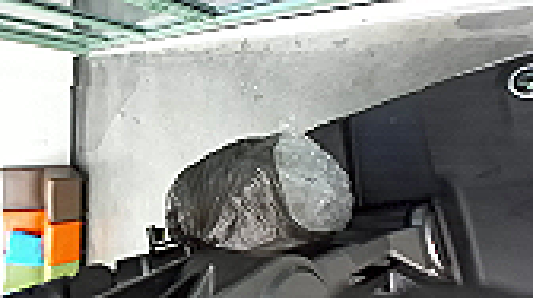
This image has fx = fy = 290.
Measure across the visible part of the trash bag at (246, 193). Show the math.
Physical size: about 34.2 cm
Endpoints: (169, 193), (347, 193)
Apparent size = 347 - 169 = 178 px
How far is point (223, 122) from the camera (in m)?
1.546
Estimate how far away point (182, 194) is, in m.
0.555
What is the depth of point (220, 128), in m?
1.574
